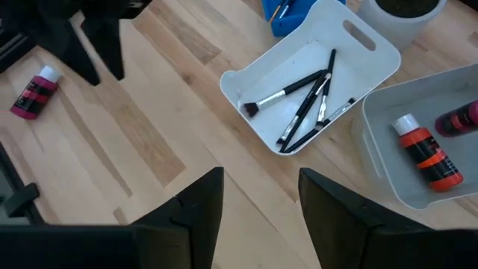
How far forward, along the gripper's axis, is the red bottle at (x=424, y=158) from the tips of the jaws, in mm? Looks like 178 mm.
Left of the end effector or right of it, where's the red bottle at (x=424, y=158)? Right, as far as I can tell.
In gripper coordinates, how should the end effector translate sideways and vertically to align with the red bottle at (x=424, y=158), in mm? The gripper should go 222 mm right and 77 mm down.
